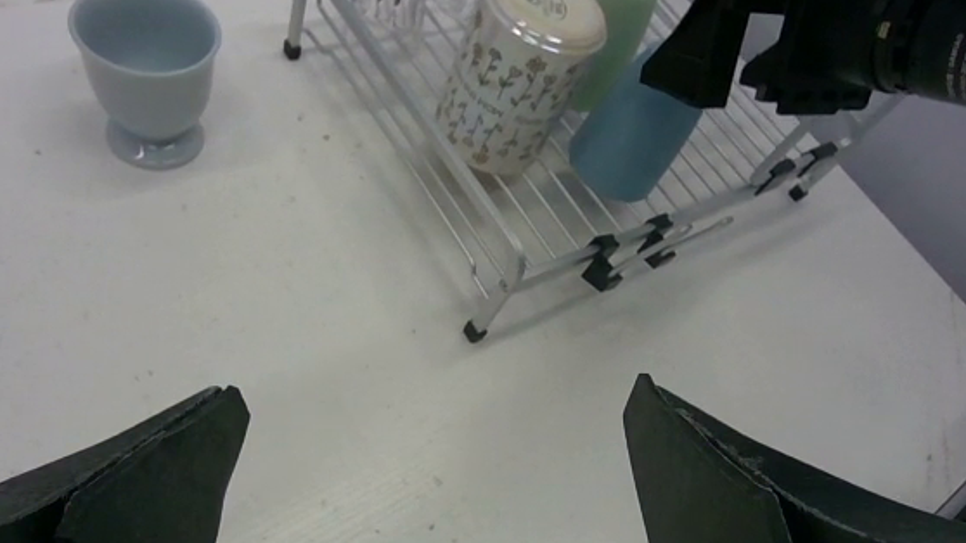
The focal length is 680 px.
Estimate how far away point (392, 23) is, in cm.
50.9
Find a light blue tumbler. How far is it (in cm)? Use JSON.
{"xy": [636, 132], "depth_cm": 48.9}
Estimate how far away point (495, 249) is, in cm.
53.2
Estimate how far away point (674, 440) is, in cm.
12.1
